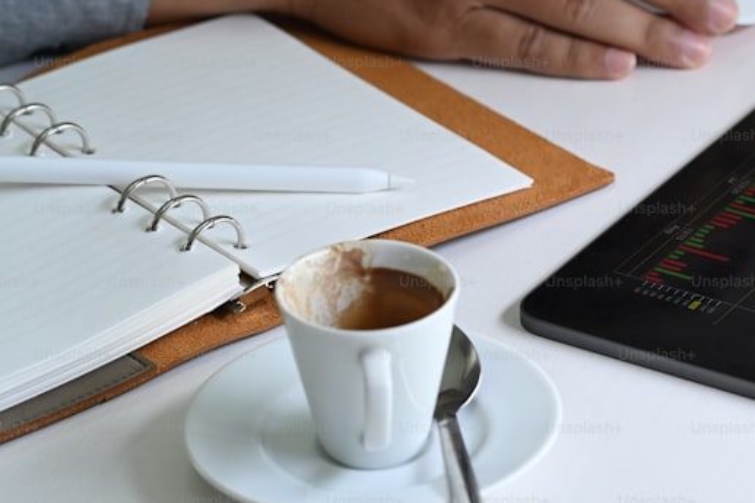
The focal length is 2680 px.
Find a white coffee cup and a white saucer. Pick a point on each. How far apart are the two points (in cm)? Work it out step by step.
White coffee cup: pixel (368, 354), depth: about 79.8 cm
White saucer: pixel (317, 487), depth: about 82.3 cm
Difference in the image plane: about 4.7 cm
Depth difference = 82.3 - 79.8 = 2.5 cm
Straight-line distance = sqrt(difference in the image plane^2 + depth difference^2) = sqrt(4.7^2 + 2.5^2) = 5.3 cm
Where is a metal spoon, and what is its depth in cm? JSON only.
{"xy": [451, 436], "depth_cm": 82.6}
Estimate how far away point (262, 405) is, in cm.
85.5
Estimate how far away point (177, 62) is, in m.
1.051
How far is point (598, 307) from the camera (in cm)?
91.4
